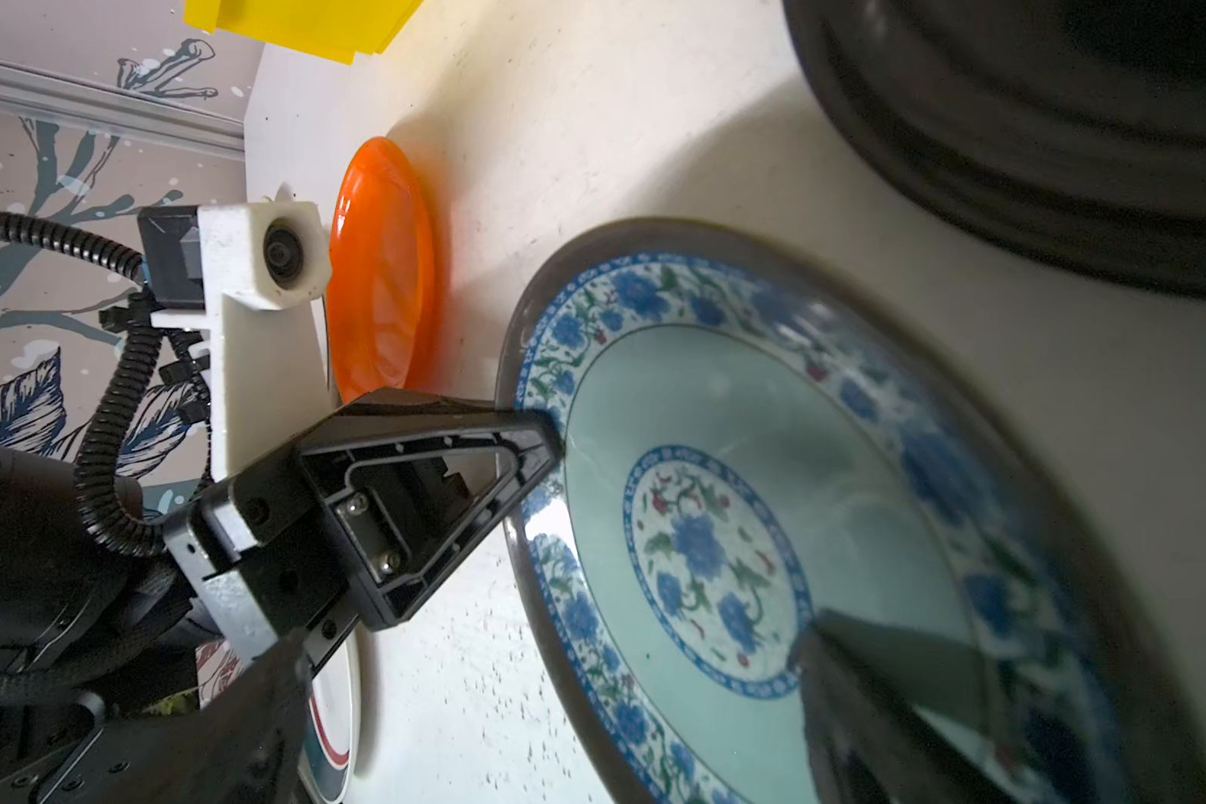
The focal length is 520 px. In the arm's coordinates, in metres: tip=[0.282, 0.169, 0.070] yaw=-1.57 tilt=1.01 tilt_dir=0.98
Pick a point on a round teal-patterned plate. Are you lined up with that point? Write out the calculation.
Round teal-patterned plate: at (777, 551)
Spot straight below the gripper: (708, 601)
Error right in the image ~ 0.019 m
Error up in the image ~ 0.016 m
Image right, in the arm's axes = (cos(yaw), sin(yaw)) = (cos(-1.57), sin(-1.57)) = (0.001, -1.000)
Image up, in the arm's axes = (-sin(yaw), cos(yaw)) = (1.000, 0.001)
Move = error right * image right + error up * image up = 0.019 * (0.001, -1.000) + 0.016 * (1.000, 0.001) = (0.016, -0.019) m
Target = tip + move = (0.282, 0.169) + (0.016, -0.019) = (0.298, 0.150) m
Distance to move = sqrt(0.016**2 + (-0.019)**2) = 0.025 m
Lined up (within 0.02 m)? 0.025 >= 0.02, so no
